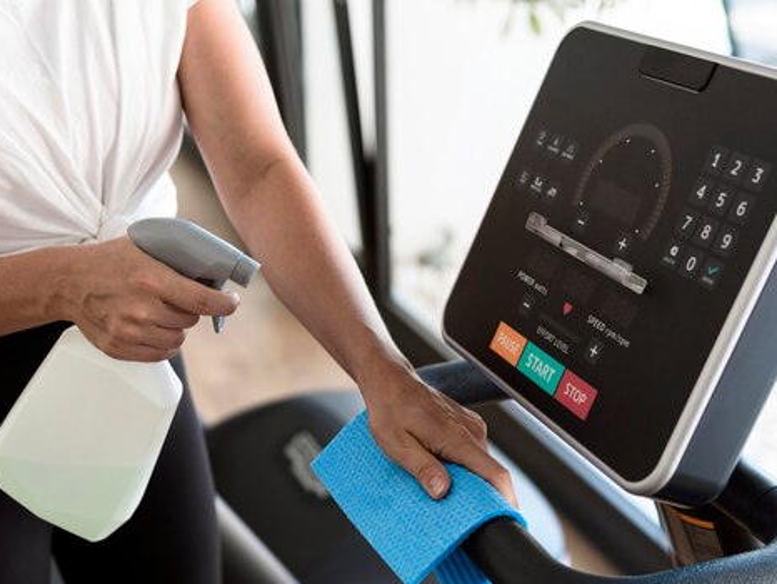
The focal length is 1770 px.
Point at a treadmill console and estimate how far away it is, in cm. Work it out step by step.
Position in the image: (657, 251)
Edges: (577, 448), (737, 60)
Apparent size = √((737 - 577)² + (448 - 60)²) = 420 px
Physical size ≈ 29.8 cm
Depth = focal length · physical size / apparent size = 1770 · 29.8 / 420 = 125.6 cm
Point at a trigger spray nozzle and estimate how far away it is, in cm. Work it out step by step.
Position in the image: (194, 254)
Edges: (134, 222), (250, 281)
Apparent size = √((250 - 134)² + (281 - 222)²) = 130 px
Physical size ≈ 9.7 cm
Depth = focal length · physical size / apparent size = 1770 · 9.7 / 130 = 132.1 cm
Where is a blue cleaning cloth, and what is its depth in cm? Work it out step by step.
Position in the image: (411, 513)
Edges: (325, 448), (489, 581)
Apparent size = √((489 - 325)² + (581 - 448)²) = 211 px
Physical size ≈ 15.2 cm
Depth = focal length · physical size / apparent size = 1770 · 15.2 / 211 = 127.5 cm
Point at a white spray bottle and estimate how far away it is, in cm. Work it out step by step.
Position in the image: (104, 406)
Edges: (40, 516), (207, 232)
Apparent size = √((207 - 40)² + (516 - 232)²) = 329 px
Physical size ≈ 28.2 cm
Depth = focal length · physical size / apparent size = 1770 · 28.2 / 329 = 151.7 cm
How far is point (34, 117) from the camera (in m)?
1.539
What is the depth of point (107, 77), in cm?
158.6
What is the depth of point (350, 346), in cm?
147.3
